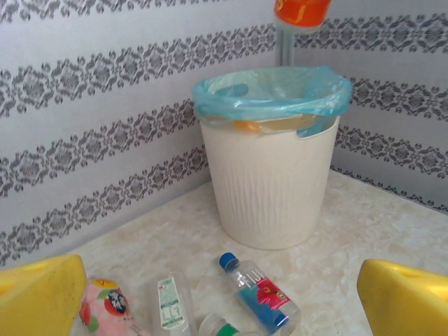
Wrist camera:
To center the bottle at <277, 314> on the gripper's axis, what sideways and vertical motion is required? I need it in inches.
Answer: 3.1 in to the right and 10.7 in down
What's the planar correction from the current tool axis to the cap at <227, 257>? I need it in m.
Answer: 0.012 m to the right and 0.282 m down
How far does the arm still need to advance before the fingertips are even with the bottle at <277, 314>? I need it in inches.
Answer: 7.2 in
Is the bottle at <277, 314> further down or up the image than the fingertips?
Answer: down
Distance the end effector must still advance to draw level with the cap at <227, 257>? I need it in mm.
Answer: 303 mm
